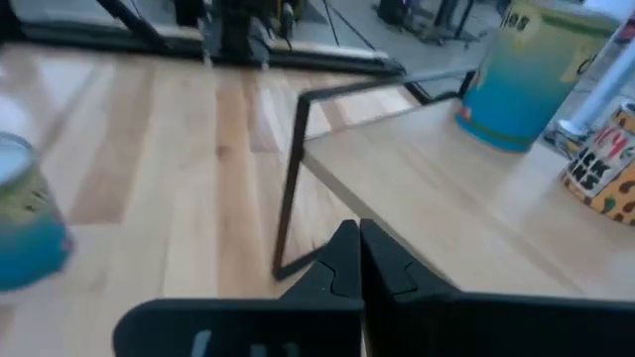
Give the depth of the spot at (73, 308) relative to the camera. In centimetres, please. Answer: 23.7
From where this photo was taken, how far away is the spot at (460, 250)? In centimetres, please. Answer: 15.9
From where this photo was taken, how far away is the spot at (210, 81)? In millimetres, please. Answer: 552
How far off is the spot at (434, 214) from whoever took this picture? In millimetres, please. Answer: 176
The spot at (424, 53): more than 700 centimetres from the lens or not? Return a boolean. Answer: False
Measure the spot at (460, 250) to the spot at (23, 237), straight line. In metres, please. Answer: 0.280
